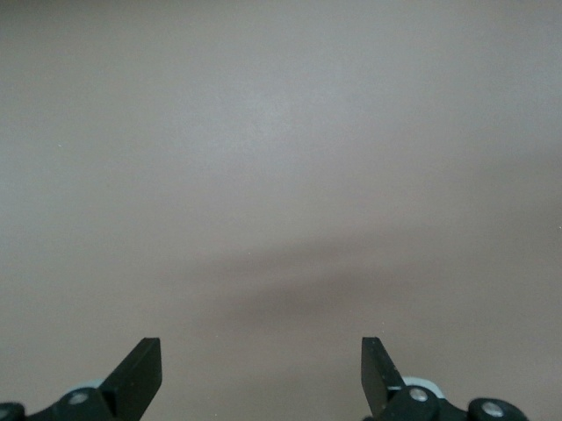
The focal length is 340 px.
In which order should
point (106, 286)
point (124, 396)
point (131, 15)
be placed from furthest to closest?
point (106, 286), point (131, 15), point (124, 396)

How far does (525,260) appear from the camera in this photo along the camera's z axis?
58.2 cm

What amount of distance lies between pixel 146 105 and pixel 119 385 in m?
0.515

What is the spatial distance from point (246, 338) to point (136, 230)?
0.866ft

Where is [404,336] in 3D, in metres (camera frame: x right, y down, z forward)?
(0.213, 0.215, 0.597)

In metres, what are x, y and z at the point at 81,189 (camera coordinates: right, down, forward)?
(-0.335, -0.040, 0.558)

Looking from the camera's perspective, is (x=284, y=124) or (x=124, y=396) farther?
(x=284, y=124)

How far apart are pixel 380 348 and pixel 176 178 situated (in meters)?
0.486

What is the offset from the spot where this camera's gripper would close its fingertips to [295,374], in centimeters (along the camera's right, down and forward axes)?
(3.1, 22.3, 44.0)

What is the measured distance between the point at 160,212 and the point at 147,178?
0.195 feet

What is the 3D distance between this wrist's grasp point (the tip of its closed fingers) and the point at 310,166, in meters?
0.422

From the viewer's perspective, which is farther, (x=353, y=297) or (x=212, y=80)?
(x=353, y=297)

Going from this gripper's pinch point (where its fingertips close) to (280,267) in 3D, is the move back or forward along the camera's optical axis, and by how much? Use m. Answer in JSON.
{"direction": "forward", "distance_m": 0.415}

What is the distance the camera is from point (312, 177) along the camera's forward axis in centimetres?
56.1

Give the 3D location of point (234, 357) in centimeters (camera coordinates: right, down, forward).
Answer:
(-8.6, 25.3, 59.9)

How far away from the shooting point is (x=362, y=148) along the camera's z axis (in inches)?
21.86

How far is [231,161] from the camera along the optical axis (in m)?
0.556

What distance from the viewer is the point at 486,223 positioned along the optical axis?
0.573m

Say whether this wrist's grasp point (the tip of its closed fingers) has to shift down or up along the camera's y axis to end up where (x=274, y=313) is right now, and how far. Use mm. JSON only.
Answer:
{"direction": "down", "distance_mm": 110}

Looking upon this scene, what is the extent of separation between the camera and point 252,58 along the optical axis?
536 millimetres

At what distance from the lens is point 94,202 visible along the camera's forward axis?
0.561 meters

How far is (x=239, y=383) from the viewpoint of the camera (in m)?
0.606

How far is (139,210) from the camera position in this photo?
0.564m

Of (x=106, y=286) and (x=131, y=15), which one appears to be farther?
(x=106, y=286)

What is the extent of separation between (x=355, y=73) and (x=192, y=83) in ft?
0.850

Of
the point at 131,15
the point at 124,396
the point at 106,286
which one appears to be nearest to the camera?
the point at 124,396

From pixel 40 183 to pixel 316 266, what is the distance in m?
0.478
